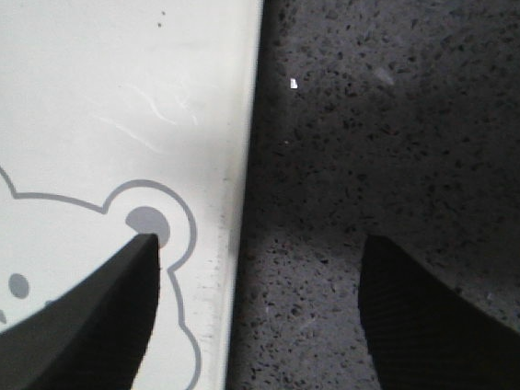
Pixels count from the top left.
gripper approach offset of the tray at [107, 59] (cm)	5.9
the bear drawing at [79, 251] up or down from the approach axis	down
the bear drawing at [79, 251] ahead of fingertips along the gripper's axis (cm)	5.0
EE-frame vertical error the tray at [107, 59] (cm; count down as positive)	-4.6
